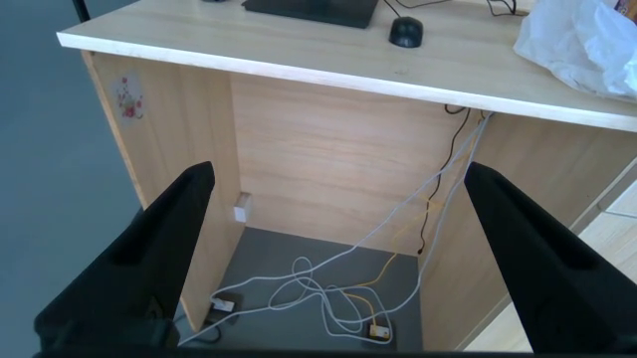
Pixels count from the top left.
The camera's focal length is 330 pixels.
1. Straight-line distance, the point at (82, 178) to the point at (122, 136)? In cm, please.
approximately 125.3 cm
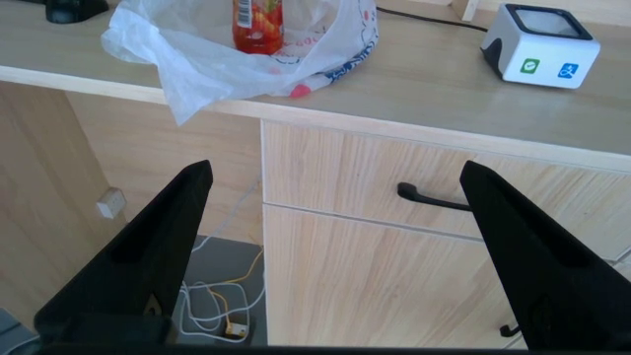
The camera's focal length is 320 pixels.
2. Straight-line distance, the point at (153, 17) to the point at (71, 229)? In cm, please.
approximately 107.9 cm
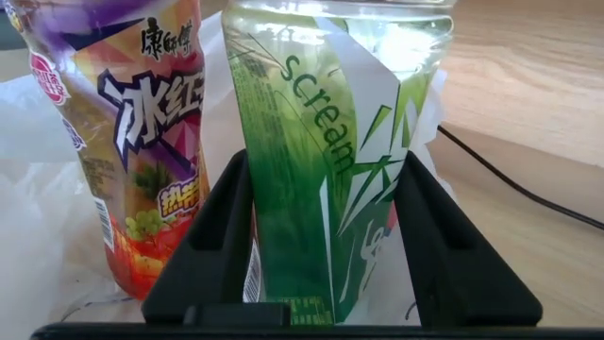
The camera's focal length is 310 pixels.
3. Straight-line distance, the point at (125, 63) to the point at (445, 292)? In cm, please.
approximately 11.6 cm
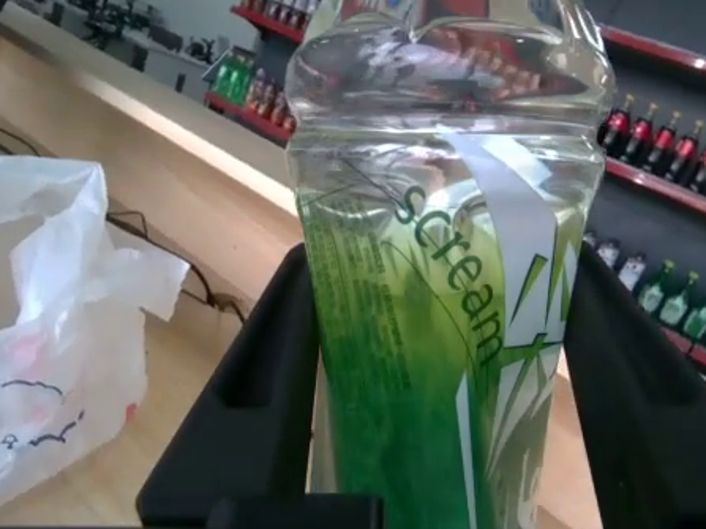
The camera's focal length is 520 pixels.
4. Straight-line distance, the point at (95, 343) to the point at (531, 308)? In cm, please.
approximately 32.4 cm
